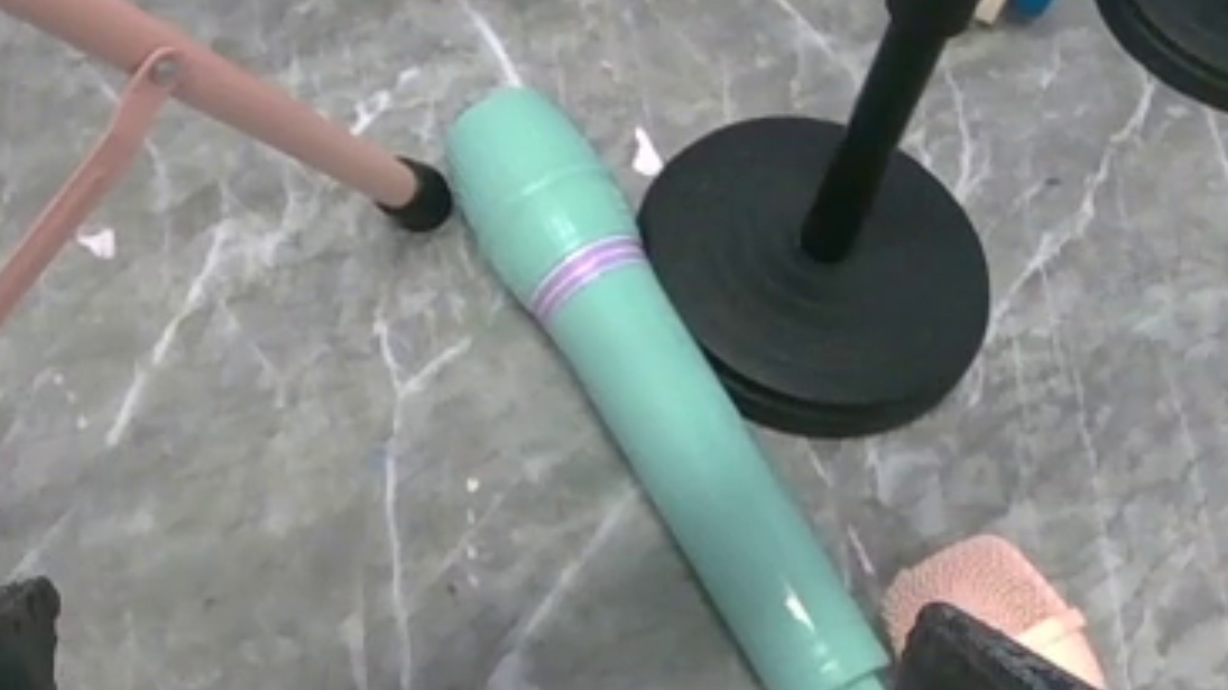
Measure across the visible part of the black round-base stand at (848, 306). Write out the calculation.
Physical span ~ 11.3 cm
Opposite edges: (735, 124), (917, 415)
Span in pixels = sqrt((917 - 735)**2 + (415 - 124)**2) = 343 px
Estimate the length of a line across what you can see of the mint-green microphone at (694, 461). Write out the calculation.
Physical span ~ 3.3 cm
Opposite edges: (648, 489), (749, 428)
Span in pixels = sqrt((749 - 648)**2 + (489 - 428)**2) = 118 px
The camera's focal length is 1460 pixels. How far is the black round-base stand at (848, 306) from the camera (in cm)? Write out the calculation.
Depth = focal length * physical span / span in pixels = 1460 * 11.3 / 343 = 48.1 cm
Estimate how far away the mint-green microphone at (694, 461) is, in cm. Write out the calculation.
Depth = focal length * physical span / span in pixels = 1460 * 3.3 / 118 = 40.8 cm
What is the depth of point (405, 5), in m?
0.500
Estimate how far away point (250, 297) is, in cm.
43.6
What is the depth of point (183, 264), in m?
0.439
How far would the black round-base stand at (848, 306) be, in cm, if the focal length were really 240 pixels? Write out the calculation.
Depth = focal length * physical span / span in pixels = 240 * 11.3 / 343 = 7.9 cm
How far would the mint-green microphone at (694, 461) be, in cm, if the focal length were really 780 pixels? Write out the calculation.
Depth = focal length * physical span / span in pixels = 780 * 3.3 / 118 = 21.8 cm
